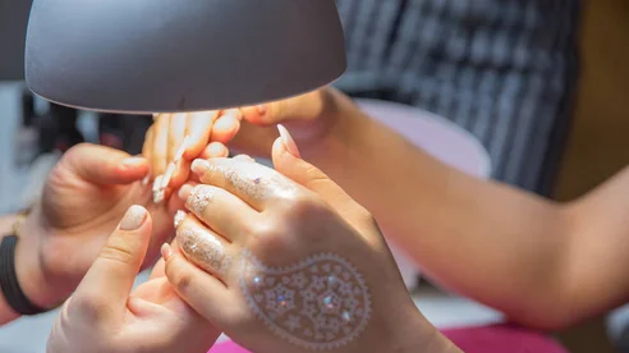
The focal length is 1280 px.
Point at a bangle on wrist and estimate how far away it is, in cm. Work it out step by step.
Position in the image: (12, 276)
Edges: (17, 218), (22, 315)
Apparent span = √((22 - 17)² + (315 - 218)²) = 97 px
Actual span ≈ 6.1 cm
Depth = focal length · actual span / apparent span = 1280 · 6.1 / 97 = 80.5 cm
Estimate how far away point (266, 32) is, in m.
0.56
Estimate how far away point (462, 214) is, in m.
0.85
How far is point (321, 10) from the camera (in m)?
0.59
